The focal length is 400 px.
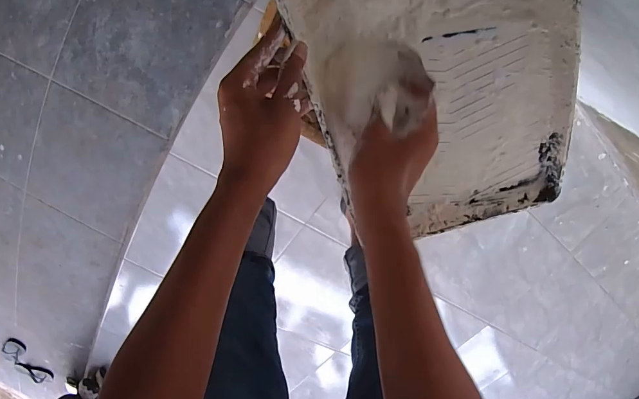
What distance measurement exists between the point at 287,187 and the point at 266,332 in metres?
0.491

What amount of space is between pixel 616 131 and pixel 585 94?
0.106 m

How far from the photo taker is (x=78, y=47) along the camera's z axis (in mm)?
802

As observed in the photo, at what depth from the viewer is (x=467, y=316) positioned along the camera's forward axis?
1.252m

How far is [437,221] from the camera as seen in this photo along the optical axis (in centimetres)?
49.0

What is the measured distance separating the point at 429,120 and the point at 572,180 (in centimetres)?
90.3

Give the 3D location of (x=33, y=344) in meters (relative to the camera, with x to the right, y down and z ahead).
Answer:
(-1.330, 0.610, 1.368)

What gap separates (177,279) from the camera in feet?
0.901

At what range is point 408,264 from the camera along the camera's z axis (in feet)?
1.024

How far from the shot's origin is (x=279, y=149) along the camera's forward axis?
0.970 feet

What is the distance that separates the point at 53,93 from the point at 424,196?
3.176 ft

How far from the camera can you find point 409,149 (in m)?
0.308

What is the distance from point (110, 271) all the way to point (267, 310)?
861 millimetres

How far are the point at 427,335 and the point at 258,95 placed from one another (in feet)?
0.765

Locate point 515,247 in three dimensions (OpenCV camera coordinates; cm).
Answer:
(59.8, 13.5, 109.9)

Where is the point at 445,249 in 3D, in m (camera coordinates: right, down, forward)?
(0.365, 0.142, 1.099)

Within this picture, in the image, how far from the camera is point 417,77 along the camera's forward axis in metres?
0.332

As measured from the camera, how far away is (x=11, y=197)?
1006mm
